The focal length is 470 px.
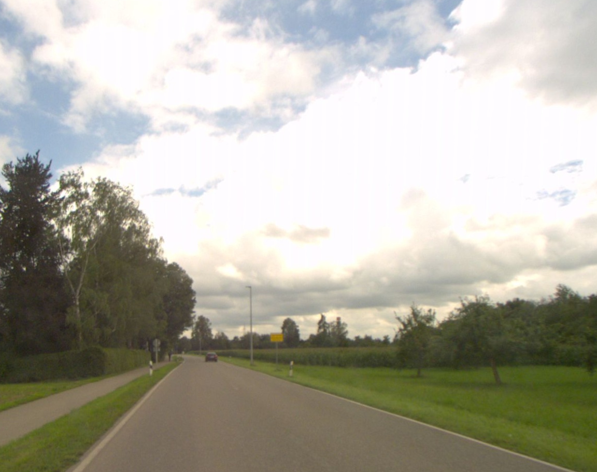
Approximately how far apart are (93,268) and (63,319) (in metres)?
7.20

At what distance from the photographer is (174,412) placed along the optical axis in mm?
11228

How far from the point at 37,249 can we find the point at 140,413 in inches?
1353

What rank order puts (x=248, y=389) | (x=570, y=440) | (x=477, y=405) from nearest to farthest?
(x=570, y=440), (x=477, y=405), (x=248, y=389)

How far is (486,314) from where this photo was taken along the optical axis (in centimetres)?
2934

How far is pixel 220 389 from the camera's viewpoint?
17741 mm

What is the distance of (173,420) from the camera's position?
32.6 feet

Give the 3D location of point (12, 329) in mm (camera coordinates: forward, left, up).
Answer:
(34174, 23346, -6904)

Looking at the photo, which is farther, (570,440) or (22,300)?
(22,300)

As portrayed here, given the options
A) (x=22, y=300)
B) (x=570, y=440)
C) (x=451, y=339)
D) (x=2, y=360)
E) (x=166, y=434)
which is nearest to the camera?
(x=166, y=434)

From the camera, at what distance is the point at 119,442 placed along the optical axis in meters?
7.44

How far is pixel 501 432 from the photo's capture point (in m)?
10.3

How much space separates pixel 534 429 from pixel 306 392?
8.24 meters

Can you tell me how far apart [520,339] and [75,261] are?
122 feet

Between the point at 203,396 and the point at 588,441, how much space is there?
10.0m

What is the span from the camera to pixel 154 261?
57872mm

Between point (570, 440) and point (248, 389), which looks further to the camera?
point (248, 389)

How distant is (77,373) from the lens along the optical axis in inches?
1360

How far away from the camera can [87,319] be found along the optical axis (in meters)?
38.6

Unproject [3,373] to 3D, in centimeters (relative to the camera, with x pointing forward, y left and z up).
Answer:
(3372, 2435, -1063)

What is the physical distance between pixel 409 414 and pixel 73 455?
8.42 meters

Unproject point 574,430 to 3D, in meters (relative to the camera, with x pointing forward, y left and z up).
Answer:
(11.01, -5.74, -4.19)

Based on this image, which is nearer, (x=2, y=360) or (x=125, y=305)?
(x=2, y=360)
